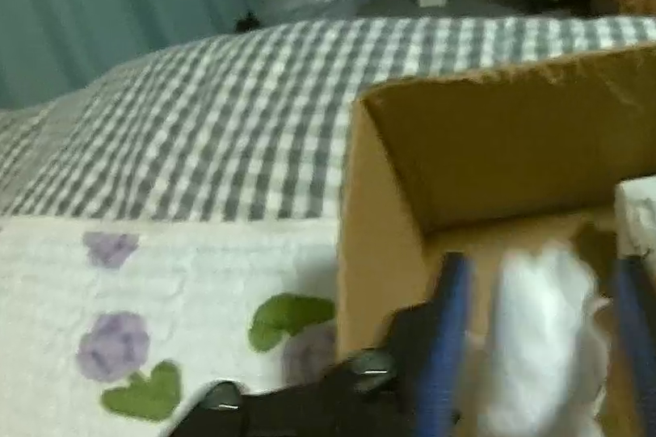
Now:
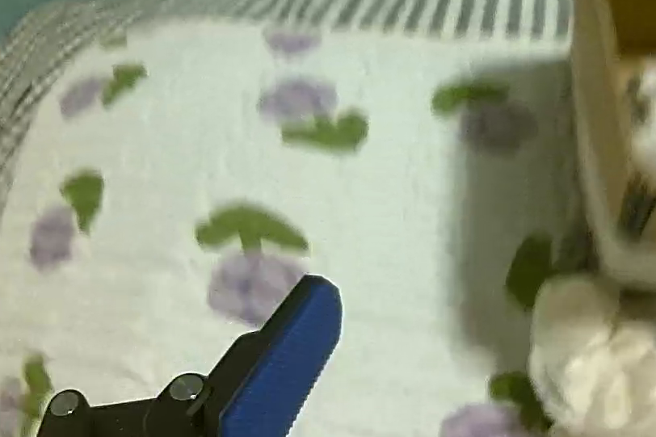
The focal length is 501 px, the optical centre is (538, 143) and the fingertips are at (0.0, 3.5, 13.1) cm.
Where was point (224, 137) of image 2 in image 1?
[55, 399]
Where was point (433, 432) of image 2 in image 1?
out of view
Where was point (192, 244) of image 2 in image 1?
out of view
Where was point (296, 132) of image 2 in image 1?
[114, 392]
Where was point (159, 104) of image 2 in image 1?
[1, 348]
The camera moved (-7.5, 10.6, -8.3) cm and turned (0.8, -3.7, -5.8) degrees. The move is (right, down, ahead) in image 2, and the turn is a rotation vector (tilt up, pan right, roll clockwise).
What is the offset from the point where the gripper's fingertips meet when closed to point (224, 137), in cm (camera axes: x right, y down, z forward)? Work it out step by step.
Match in image 1: (55, 399)
Lens distortion: too large to triangulate
Depth: about 22.6 cm
Right of the camera: about -16.5 cm
Down from the camera: about -0.3 cm
From the fingertips = (right, down, depth) - fingertips = (-16.5, -0.3, 22.6) - (0.0, 3.5, 13.1) = (-16.5, -3.8, 9.5) cm
Between the fingers? no
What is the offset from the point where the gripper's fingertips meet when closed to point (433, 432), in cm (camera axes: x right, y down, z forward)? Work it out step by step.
Match in image 1: out of view, so can't triangulate
Depth: about 16.9 cm
Right of the camera: about -4.1 cm
Down from the camera: about 11.3 cm
From the fingertips = (right, down, depth) - fingertips = (-4.1, 11.3, 16.9) - (0.0, 3.5, 13.1) = (-4.1, 7.8, 3.8) cm
Between the fingers? no
